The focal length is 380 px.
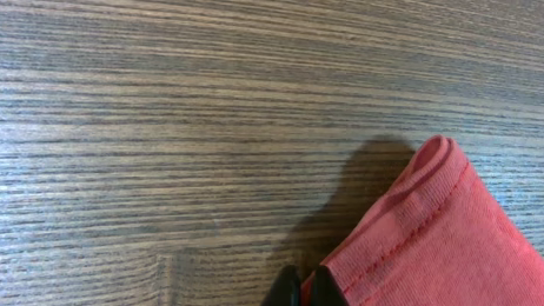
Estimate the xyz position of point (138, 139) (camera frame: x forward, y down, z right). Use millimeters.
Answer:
(106, -4, -36)

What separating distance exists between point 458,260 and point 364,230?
3.4 centimetres

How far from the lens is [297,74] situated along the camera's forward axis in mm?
119

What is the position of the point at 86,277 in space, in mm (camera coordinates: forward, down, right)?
(101, 31, -46)

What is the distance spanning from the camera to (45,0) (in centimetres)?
10.4

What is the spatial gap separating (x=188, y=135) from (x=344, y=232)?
55 mm

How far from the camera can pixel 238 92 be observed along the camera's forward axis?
0.374 ft

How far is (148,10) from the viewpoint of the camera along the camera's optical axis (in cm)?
11.0

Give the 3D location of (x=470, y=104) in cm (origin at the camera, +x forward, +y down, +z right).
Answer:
(13.4, -1.8, 7.3)

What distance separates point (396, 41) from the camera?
129mm

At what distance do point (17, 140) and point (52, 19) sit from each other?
1.28 inches

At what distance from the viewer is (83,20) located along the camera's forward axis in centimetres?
10.6

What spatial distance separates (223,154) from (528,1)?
0.456ft

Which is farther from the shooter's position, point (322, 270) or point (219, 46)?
point (219, 46)

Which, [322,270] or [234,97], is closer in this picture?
[322,270]

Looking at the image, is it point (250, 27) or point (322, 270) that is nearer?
point (322, 270)

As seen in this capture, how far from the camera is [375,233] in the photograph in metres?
0.111

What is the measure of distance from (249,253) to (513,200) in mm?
101

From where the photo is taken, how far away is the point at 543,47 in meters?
0.146

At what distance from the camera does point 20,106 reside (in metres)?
0.101

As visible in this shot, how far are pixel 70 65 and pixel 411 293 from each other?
115 mm
